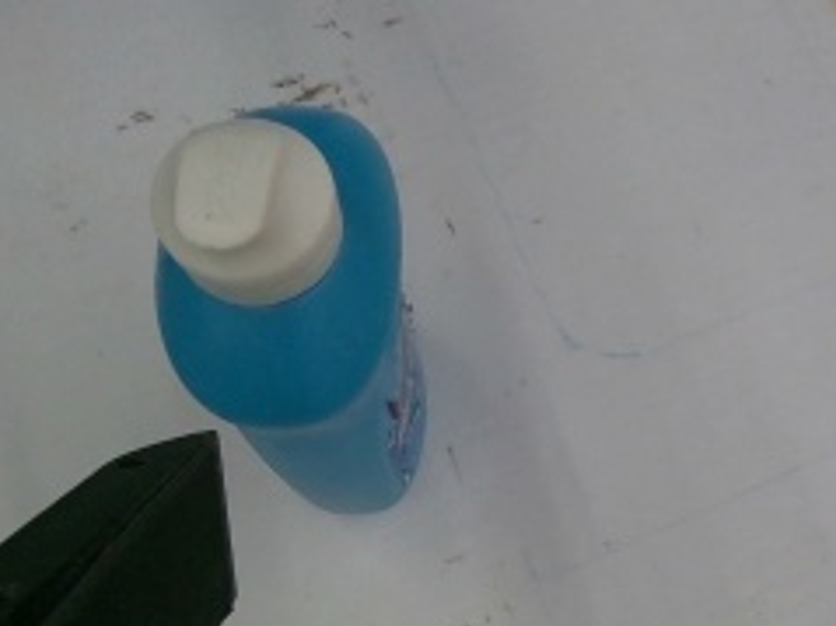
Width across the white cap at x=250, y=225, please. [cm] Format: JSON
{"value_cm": 3.0}
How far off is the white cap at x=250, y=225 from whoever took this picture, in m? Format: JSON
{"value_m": 0.124}
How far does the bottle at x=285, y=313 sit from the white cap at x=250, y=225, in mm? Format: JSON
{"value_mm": 27}
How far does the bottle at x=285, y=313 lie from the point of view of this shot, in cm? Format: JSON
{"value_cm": 14.9}
